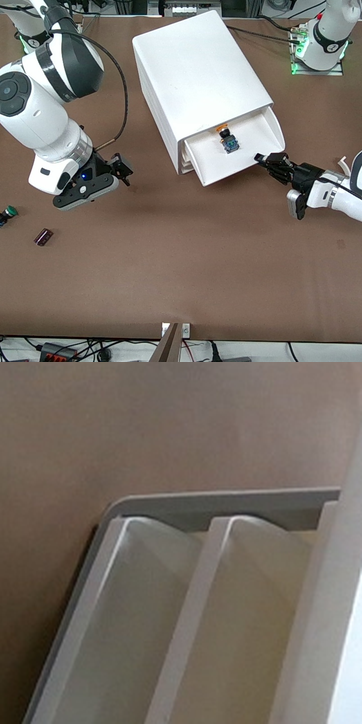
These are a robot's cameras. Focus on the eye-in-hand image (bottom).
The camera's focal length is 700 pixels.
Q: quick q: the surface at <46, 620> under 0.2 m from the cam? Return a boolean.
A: False
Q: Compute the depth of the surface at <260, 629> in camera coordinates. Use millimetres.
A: Approx. 358 mm
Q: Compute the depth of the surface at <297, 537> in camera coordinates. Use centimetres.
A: Approx. 34.7 cm
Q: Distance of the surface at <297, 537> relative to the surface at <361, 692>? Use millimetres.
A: Approx. 137 mm
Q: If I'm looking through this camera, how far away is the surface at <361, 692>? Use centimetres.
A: Approx. 22.0 cm
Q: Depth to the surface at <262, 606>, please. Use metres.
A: Approx. 0.360 m
